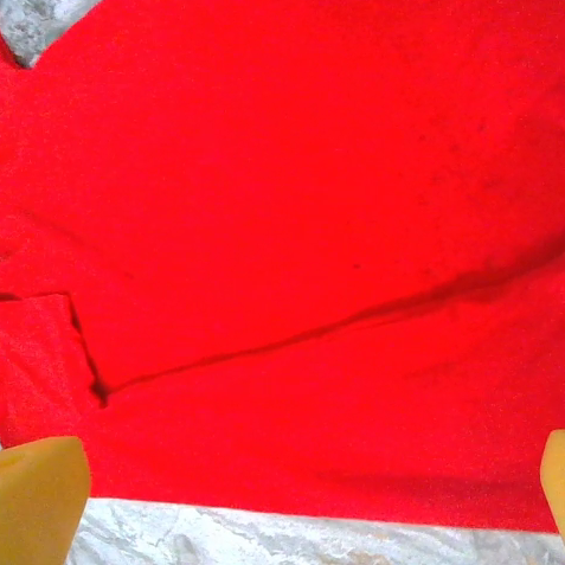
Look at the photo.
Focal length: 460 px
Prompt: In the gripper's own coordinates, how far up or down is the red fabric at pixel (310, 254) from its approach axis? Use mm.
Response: Down 23 millimetres.

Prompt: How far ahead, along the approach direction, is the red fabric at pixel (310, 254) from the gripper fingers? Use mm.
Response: Approximately 166 millimetres.

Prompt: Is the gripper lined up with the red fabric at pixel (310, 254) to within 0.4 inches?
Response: no

